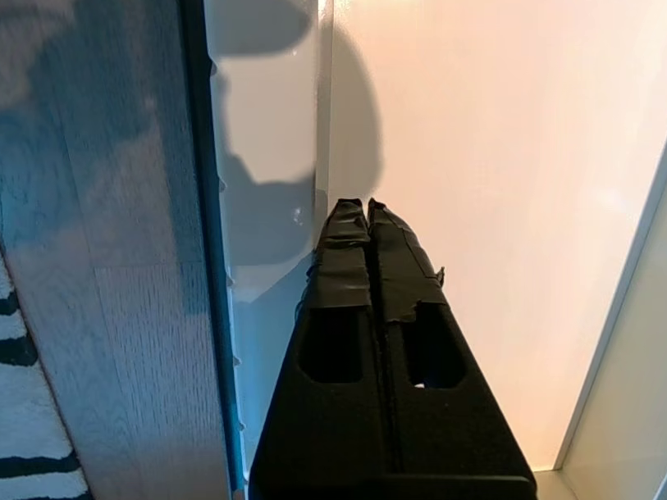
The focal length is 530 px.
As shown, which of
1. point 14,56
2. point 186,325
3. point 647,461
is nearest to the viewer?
point 647,461

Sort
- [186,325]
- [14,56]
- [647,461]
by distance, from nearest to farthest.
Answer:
[647,461] < [14,56] < [186,325]

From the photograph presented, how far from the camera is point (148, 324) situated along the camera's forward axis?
0.594 metres

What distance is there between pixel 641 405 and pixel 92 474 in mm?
664

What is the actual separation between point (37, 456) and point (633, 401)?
66.7 cm

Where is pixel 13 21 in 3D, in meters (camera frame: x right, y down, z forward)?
(-0.265, -0.189, 0.423)

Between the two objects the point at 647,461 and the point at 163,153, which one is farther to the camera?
the point at 163,153

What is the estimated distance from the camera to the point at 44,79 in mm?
448

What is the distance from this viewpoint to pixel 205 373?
2.124ft

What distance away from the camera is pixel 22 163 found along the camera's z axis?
479 mm

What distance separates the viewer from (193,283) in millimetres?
582

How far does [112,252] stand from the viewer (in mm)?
541

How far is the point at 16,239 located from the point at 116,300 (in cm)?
11.7

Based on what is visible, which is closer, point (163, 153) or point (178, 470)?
point (163, 153)

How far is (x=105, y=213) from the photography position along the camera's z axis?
519 mm

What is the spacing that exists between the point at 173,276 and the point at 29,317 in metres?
0.162

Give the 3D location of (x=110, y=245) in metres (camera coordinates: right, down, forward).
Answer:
(-0.232, -0.005, 0.537)

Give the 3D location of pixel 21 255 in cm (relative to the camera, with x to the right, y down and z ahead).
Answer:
(-31.8, 0.5, 52.3)

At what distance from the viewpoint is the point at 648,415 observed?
29.7cm

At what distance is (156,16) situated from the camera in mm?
442

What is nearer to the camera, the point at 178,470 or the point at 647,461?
the point at 647,461

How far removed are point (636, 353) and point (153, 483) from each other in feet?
2.137

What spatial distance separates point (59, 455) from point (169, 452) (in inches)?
5.37
